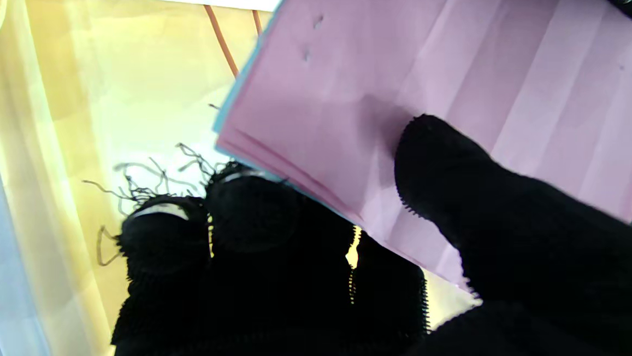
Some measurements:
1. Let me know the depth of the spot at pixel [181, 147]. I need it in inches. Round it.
Its depth is about 17 inches.
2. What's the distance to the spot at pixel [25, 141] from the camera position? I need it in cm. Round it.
About 33 centimetres from the camera.
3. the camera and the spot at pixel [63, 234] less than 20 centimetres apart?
no
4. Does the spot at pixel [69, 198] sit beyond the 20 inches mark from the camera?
no
